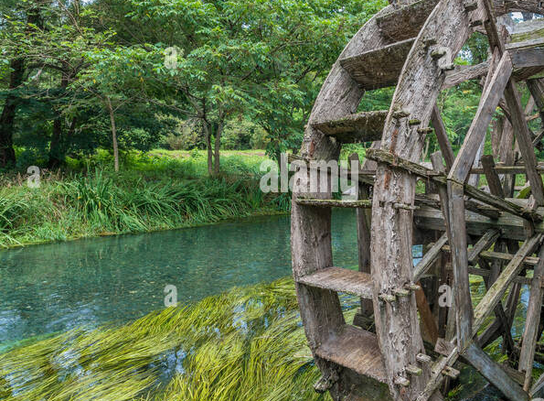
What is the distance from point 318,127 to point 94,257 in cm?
706

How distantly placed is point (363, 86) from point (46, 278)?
6431 mm

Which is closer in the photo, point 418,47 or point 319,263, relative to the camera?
point 418,47

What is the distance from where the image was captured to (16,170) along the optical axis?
14.2 m

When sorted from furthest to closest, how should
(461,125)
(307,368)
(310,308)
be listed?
(461,125), (307,368), (310,308)

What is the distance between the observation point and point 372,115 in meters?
3.26

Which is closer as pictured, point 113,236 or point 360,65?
point 360,65

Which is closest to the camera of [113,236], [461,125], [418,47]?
[418,47]

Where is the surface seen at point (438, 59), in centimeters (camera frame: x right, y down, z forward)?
(107, -89, 289)

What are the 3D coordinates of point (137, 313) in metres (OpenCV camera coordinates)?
(-1.78, 1.54, 6.37)

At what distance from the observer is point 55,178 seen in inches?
506

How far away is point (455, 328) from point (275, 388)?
2027 millimetres

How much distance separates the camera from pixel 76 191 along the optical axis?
11.9 metres

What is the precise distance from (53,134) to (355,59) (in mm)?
13862

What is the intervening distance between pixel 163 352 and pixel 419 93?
3888 millimetres

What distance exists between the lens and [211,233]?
1159 cm

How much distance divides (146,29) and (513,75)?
1120cm

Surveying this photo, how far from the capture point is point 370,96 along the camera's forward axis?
53.8 feet

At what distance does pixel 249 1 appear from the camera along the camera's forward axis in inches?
432

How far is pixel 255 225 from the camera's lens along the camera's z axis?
41.3 ft

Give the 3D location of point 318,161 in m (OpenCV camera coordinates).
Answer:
(0.38, -0.29, 3.58)

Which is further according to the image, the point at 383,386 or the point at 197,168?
the point at 197,168

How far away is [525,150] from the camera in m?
3.62
